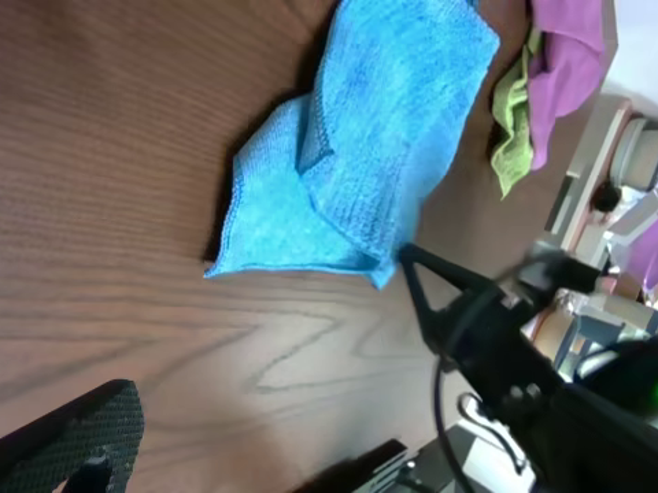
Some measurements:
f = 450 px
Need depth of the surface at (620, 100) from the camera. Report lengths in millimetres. Approximately 1089 mm
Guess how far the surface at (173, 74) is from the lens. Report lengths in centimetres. Approximately 20.1 cm
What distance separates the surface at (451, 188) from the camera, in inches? Approximately 18.5 in
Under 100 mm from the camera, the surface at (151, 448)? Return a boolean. False
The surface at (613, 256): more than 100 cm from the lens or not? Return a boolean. True
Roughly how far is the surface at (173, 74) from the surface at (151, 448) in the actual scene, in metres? Approximately 0.219 m
